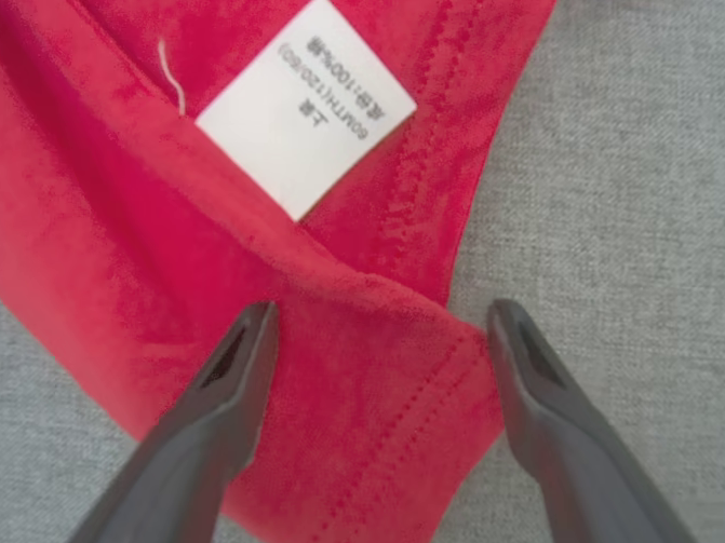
Query: Compute the depth of the spot at <513, 404> in camera coordinates. (Unit: cm)
Result: 8.5
Query: Let me know the depth of the white care label. (Unit: cm)
Answer NOT_FOUND if you can't see it.
Result: 9.6
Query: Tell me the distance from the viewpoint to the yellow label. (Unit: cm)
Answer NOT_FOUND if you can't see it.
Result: NOT_FOUND
